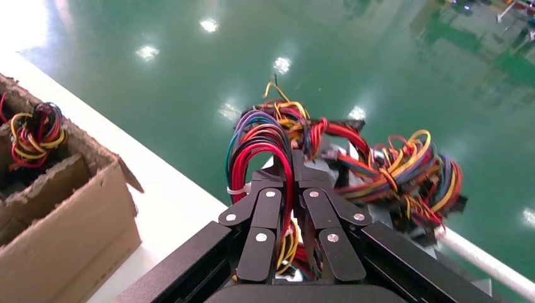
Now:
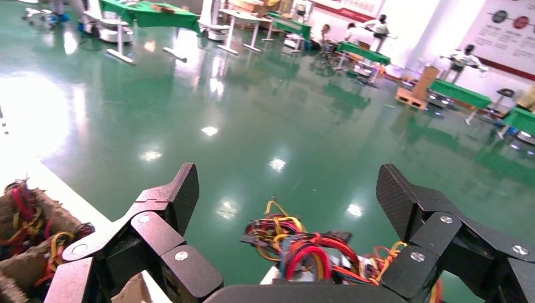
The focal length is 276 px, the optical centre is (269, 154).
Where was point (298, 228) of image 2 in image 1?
[302, 114]
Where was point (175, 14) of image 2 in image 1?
out of view
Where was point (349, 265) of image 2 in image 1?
[357, 155]
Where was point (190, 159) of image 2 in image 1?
[189, 54]
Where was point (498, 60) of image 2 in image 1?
out of view
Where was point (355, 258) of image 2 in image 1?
[366, 148]
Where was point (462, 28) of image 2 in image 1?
out of view
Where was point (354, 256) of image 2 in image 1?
[365, 146]
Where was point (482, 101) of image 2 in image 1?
out of view
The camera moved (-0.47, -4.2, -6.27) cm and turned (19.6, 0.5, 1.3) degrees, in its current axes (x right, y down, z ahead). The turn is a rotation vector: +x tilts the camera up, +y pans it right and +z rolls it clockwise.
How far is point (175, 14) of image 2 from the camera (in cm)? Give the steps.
Same point in image 1: out of view, so can't triangulate
Depth ≈ 286.8 cm
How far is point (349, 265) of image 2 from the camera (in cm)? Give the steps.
Same point in image 1: (357, 155)
Lens distortion: small
Corrected for the turn = (357, 155) rotated by (-19.6, -0.5, -1.3) degrees = (361, 251)
Parallax in y = 251 - 265 = -14 px
Pixels from centre = 251 - 154 = 97 px
Depth = (focal length · move down - pixels from centre · move ahead) / parallax = (276 · (-4.2) - 97 · (-6.27)) / (-14) = (-1159.2 - (-608.19)) / (-14) = -551.01 / (-14) = 39.4 cm
